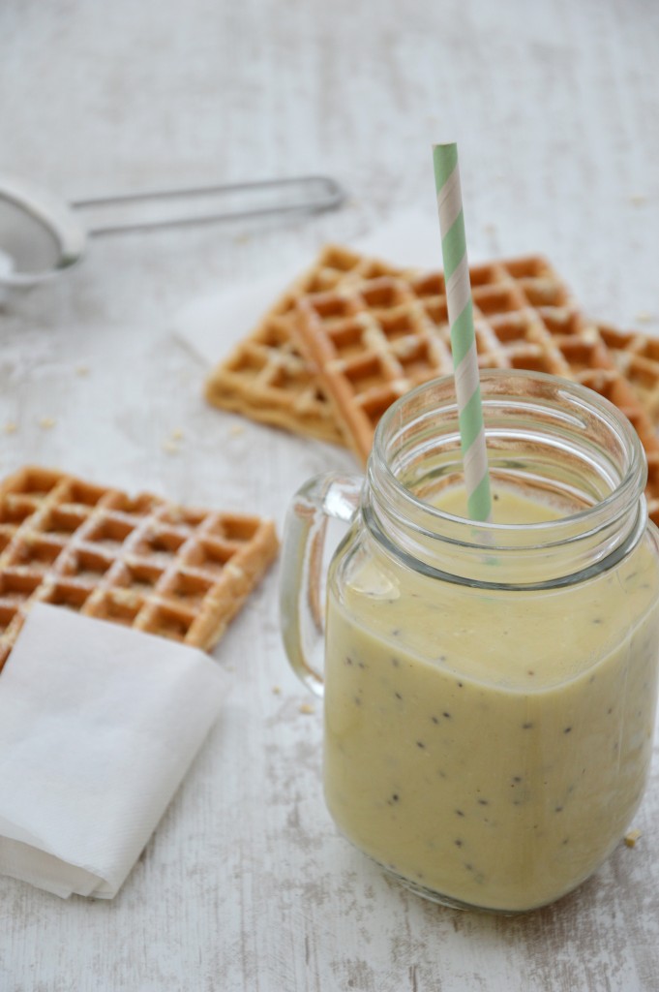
[INFO] the sieve handle at pixel [221, 196] measured length: 4.8 inches.
[INFO] required jaw opening for the green and white striped straw at pixel [462, 331]: 0.2 inches.
[INFO] grip width for the sieve handle at pixel [221, 196]: 0.6 inches.
[INFO] the glass jar handle at pixel [310, 567] camera range: 20.5 inches.
